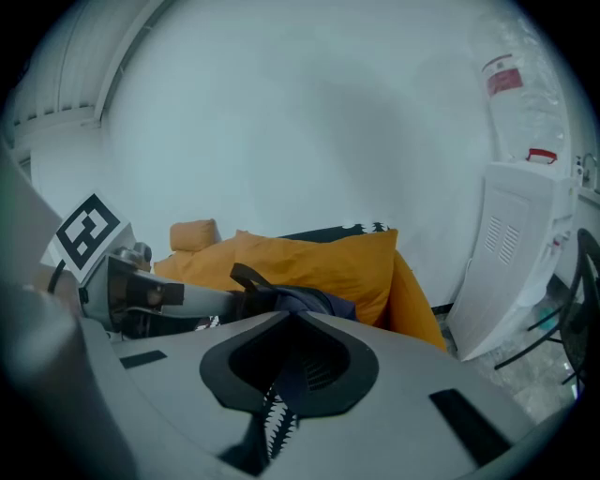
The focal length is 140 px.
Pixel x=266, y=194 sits 53.0 centimeters from the camera.
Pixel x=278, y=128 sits 41.1 centimeters from the camera.
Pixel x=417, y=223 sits 42.4 centimeters from the camera.
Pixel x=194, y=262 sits 55.1 centimeters from the camera.
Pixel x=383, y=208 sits 44.1 centimeters from the camera.
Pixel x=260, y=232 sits 61.4 centimeters from the camera.
